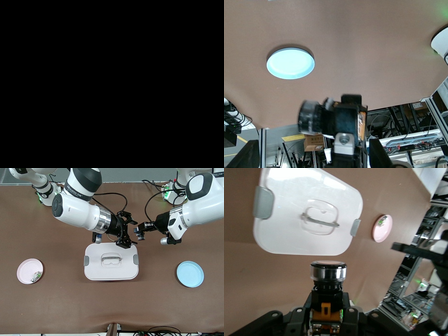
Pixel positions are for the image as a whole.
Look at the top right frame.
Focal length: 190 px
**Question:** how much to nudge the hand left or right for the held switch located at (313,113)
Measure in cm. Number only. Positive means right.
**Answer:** -1.1

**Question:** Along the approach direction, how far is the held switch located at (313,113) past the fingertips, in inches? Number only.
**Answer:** 6.6

